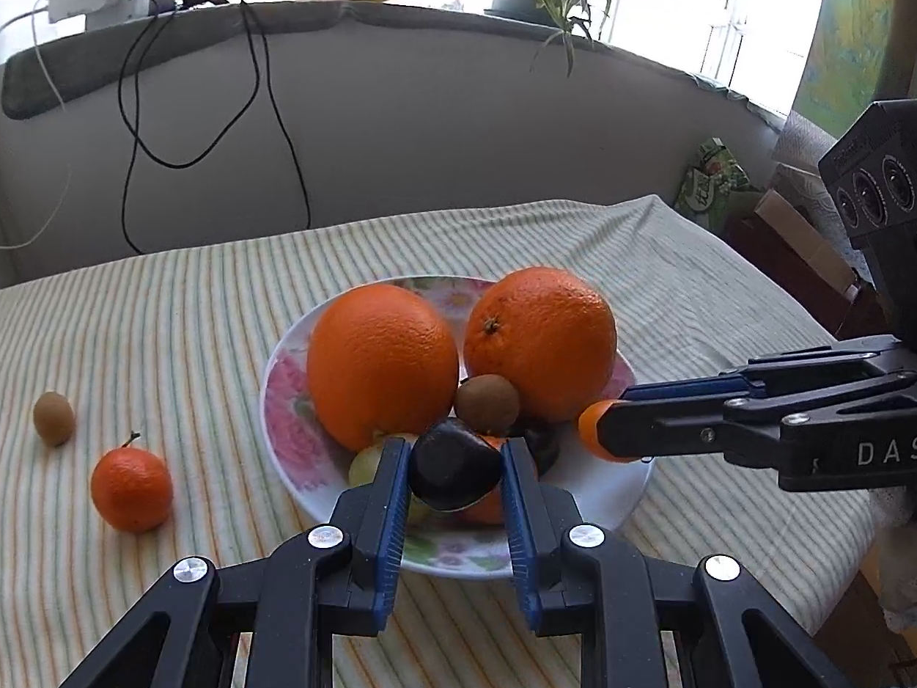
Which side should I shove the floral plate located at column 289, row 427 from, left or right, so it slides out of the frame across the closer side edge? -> right
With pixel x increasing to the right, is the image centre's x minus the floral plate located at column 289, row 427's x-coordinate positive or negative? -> positive
